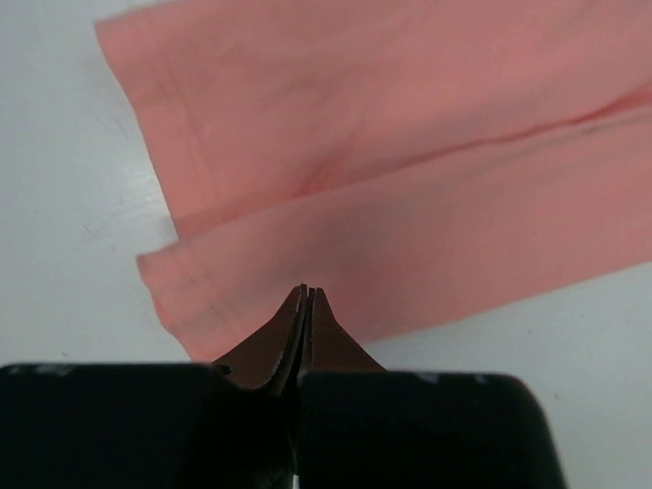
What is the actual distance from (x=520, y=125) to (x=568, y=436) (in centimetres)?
20.1

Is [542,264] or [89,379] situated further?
[542,264]

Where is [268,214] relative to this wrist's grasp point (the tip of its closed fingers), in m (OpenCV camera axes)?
(-0.024, -0.035, 0.063)

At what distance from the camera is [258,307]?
219 mm

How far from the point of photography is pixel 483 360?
24.0cm

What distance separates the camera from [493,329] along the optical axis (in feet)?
0.776

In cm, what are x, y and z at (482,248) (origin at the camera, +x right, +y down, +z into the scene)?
(8.9, 0.1, 22.5)

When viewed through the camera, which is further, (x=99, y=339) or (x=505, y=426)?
(x=99, y=339)

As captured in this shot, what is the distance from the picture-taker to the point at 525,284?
0.232 metres

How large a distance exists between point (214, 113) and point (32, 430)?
0.192 meters

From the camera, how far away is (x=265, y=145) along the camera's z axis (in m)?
0.205

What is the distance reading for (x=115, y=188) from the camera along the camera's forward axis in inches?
8.01

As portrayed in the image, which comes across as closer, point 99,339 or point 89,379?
point 89,379

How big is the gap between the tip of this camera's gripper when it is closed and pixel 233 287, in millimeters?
79

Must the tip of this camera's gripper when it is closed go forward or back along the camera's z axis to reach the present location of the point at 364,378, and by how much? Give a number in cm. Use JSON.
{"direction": "back", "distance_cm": 11.7}

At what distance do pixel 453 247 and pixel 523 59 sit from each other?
0.344ft

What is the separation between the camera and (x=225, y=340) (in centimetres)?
22.1

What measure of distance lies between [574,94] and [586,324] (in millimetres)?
135

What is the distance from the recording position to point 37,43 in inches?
7.40

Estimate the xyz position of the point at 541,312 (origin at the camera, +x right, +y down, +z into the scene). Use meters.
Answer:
(0.130, 0.039, 0.237)

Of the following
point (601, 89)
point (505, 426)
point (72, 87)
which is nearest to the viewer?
point (505, 426)

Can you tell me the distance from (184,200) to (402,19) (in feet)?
0.472

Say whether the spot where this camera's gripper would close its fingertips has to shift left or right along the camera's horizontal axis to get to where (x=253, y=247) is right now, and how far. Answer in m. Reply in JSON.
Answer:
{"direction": "left", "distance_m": 0.032}

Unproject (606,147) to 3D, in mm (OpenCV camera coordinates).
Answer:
(158, -56, 220)

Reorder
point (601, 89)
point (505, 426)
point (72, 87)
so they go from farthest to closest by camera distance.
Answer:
point (601, 89) → point (72, 87) → point (505, 426)

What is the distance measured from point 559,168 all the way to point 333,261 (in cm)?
13.6

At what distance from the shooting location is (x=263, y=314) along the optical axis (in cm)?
22.0
